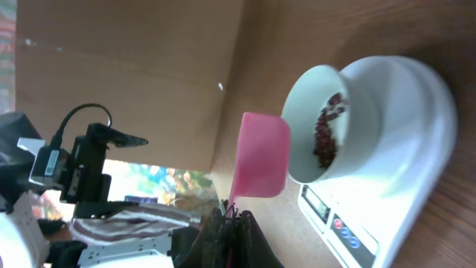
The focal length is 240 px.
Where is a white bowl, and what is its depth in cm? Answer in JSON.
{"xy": [321, 82], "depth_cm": 26.9}
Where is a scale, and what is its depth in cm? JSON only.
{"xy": [361, 207], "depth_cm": 24.5}
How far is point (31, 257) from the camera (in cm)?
44.8
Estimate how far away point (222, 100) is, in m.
1.043
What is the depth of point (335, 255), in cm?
30.0
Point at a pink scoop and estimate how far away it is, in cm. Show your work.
Pixel: (263, 147)
Endpoints: (256, 197), (268, 116)
Apparent span = √((268 - 256)² + (197 - 116)²) = 82 px
Physical span ≈ 4.0 cm
Depth = focal length × physical span / apparent span = 240 × 4.0 / 82 = 11.7 cm
